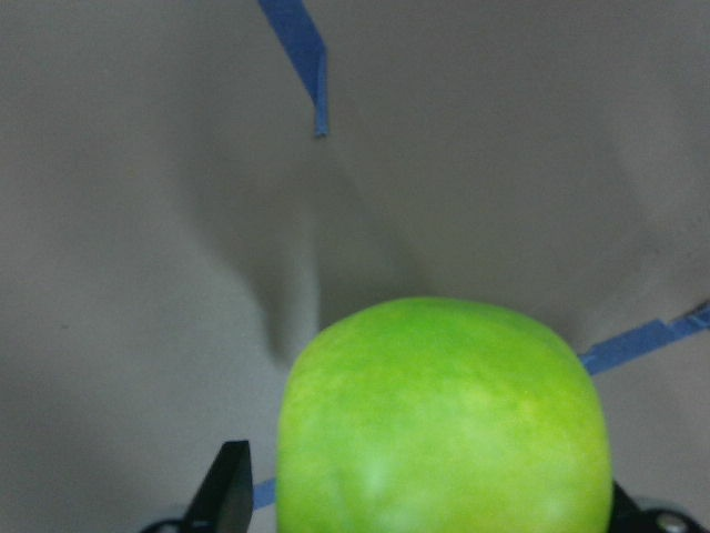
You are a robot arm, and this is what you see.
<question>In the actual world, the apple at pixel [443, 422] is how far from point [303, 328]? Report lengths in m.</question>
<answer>0.056 m</answer>
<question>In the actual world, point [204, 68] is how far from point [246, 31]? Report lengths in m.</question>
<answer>0.015 m</answer>
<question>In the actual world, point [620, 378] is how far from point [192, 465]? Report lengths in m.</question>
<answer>0.149 m</answer>
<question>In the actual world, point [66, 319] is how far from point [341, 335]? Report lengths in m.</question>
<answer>0.094 m</answer>
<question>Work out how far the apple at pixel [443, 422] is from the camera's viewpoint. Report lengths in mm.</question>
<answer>127 mm</answer>
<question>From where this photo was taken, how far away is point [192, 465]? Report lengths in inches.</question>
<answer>7.3 in</answer>
